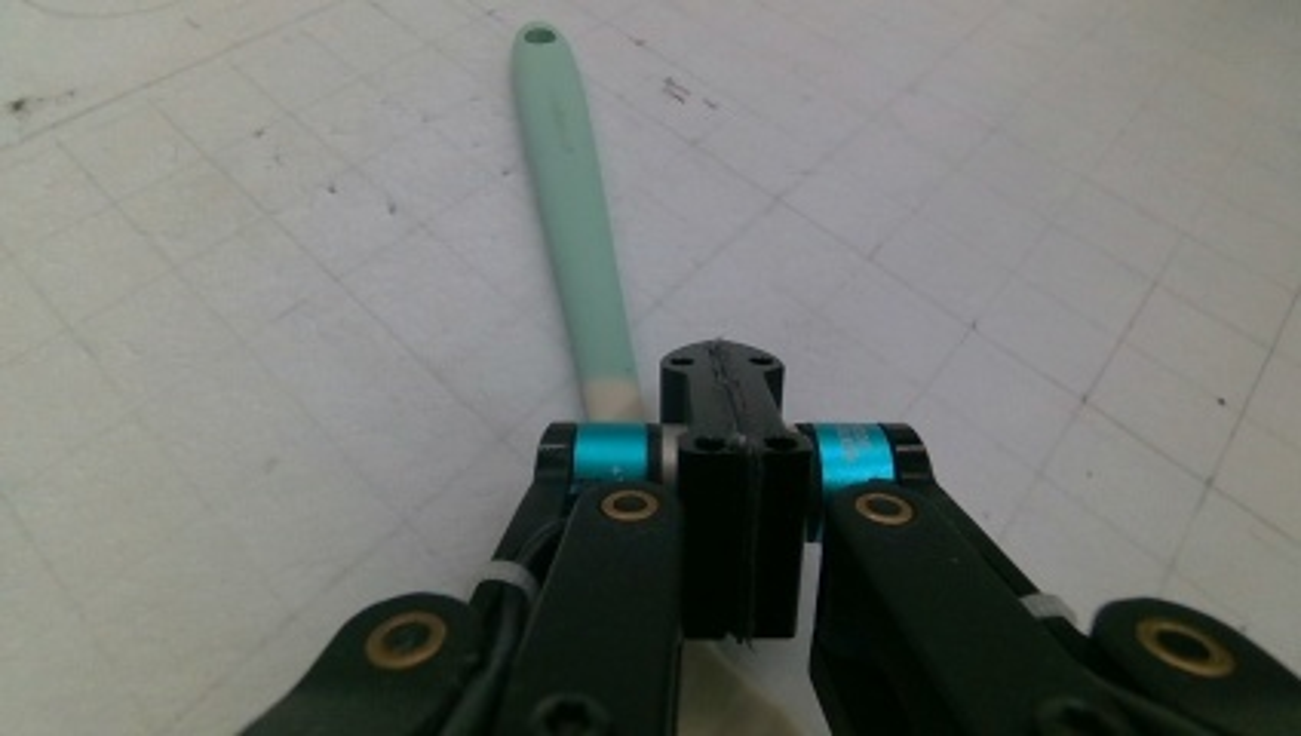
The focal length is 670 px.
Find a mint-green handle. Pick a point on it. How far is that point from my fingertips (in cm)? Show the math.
Where the fingertips would meet: at (711, 405), depth ≈ 11.2 cm
Mint-green handle: at (547, 96), depth ≈ 15.5 cm
Ahead = object depth − fingertip depth = 15.5 − 11.2 = 4.3 cm
Right of the fingertips ≈ -3.4 cm
Down from the fingertips ≈ -6.9 cm
Straight-line distance = √(ahead² + right² + down²) = √(4.3² + (-3.4)² + (-6.9)²) = 8.8 cm
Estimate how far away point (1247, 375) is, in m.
0.129
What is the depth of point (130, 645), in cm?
9.2
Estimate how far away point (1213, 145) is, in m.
0.166
